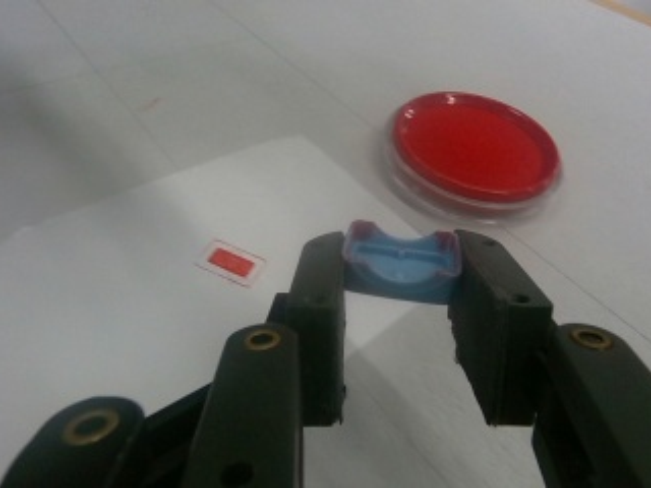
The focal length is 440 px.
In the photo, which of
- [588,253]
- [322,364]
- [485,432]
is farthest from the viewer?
[588,253]

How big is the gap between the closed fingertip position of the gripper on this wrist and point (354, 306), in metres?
0.040

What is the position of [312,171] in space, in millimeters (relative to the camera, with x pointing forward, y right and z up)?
(191, -5, 31)

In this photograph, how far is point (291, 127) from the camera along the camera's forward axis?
21.1cm

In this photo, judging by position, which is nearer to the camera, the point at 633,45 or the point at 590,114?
the point at 590,114

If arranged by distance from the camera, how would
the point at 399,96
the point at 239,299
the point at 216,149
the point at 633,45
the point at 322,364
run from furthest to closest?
the point at 633,45 → the point at 399,96 → the point at 216,149 → the point at 239,299 → the point at 322,364

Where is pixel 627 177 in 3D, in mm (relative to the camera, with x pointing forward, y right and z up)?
(205, 148, 32)

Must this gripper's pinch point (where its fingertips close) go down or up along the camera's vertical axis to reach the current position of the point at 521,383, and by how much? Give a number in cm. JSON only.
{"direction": "down", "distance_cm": 1.7}

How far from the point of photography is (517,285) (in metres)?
0.073

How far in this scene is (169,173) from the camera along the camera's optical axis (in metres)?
0.184

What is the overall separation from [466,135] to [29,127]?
19.0 cm

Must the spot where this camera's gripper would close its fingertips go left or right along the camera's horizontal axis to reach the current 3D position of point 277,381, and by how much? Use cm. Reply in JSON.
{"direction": "left", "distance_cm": 2.4}

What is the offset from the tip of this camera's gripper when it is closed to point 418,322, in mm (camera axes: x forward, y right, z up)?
(34, 13, -20)

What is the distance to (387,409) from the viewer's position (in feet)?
0.413

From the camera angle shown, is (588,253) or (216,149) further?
(216,149)

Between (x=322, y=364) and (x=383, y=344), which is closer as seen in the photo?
(x=322, y=364)

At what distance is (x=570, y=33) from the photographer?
12.29 inches

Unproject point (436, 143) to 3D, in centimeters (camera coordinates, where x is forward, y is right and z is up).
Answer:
(19.0, 4.8, 4.4)

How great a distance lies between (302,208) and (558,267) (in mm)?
103

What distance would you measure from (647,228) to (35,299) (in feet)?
0.771

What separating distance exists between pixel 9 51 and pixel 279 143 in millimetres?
153

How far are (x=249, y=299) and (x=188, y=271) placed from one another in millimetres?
24

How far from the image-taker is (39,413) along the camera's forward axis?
0.396ft

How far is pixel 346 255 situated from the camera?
8.4 centimetres

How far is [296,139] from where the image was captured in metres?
0.205

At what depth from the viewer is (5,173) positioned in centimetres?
17.9

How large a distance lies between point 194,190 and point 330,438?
0.108m
